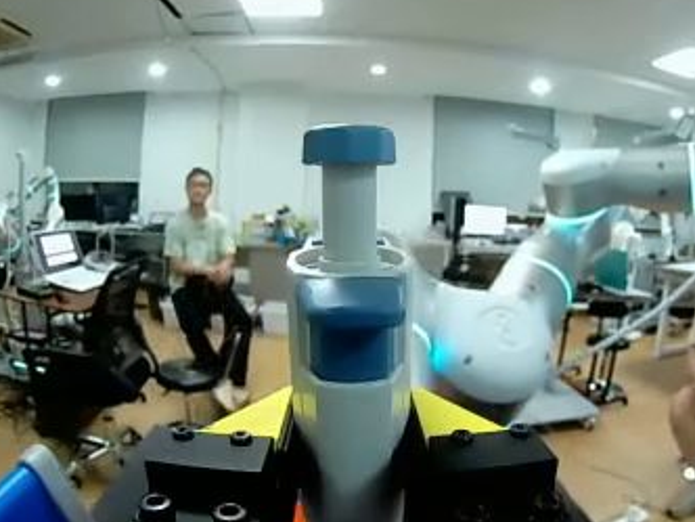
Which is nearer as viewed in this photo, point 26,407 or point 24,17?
point 26,407

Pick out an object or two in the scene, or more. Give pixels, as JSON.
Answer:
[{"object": "pipette", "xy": [348, 332]}]

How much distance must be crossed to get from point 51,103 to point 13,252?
13.728 feet

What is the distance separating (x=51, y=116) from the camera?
198.05 inches

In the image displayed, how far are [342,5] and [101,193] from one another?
406.9 centimetres

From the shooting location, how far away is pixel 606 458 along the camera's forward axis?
1.786 m

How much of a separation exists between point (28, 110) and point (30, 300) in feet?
16.364

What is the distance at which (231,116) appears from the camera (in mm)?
5183

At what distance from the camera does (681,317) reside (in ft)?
12.500

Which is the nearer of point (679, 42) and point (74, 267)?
point (74, 267)

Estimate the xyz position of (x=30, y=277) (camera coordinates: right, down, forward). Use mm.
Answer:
(-1986, 148, 2277)

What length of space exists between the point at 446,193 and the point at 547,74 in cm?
197.8

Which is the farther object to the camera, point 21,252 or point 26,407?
point 21,252

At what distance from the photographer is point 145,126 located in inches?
202.15

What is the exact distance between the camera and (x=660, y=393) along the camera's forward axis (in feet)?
7.942

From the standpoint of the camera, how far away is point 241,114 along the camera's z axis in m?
5.006

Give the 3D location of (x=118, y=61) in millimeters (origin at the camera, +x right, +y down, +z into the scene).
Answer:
(-2298, -1937, 3677)

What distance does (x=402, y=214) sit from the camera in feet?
17.892
